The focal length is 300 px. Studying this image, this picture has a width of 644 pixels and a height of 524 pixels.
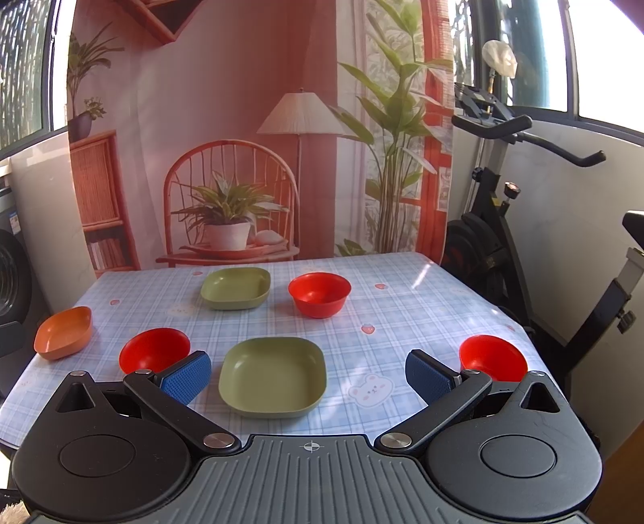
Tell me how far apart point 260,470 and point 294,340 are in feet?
1.37

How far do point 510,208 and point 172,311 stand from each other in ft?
4.24

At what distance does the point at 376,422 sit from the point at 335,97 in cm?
80.4

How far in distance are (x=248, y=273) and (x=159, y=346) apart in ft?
0.97

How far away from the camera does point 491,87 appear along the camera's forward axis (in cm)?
101.4

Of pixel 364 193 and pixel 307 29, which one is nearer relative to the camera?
pixel 307 29

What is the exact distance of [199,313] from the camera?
0.58 m

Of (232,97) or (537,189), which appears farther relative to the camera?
(537,189)

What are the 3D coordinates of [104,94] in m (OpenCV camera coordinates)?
(-0.616, -0.565, 0.622)

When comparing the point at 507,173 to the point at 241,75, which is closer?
the point at 241,75

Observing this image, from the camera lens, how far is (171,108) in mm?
693

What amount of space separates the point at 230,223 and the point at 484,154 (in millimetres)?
1156

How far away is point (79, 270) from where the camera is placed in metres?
1.20

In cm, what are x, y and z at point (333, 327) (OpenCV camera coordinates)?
(4.8, 8.3, 54.4)

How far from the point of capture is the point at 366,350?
483 mm

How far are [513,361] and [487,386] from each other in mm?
415

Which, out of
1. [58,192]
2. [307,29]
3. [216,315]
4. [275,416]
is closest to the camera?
[275,416]

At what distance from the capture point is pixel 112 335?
1.651 feet

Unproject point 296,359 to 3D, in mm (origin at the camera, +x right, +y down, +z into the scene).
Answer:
(-17, 120, 451)

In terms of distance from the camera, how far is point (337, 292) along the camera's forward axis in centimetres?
60.0

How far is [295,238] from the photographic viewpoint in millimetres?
950

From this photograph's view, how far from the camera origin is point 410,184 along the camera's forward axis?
2.915 ft

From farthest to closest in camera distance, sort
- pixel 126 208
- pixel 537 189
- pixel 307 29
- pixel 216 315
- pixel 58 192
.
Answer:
pixel 58 192 → pixel 537 189 → pixel 126 208 → pixel 307 29 → pixel 216 315
